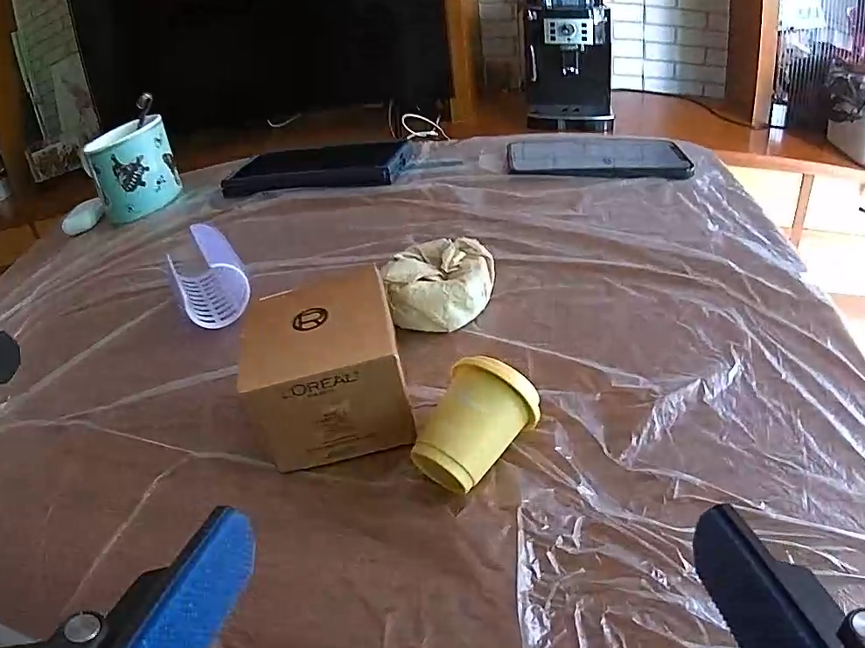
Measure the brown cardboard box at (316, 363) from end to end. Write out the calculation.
Actual size ≈ 7.1 cm
Edges: (298, 287), (340, 462)
Apparent size = √((340 − 298)² + (462 − 287)²) = 180 px
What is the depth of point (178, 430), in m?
0.220
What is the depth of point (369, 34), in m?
1.247
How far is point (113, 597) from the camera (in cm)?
15.8
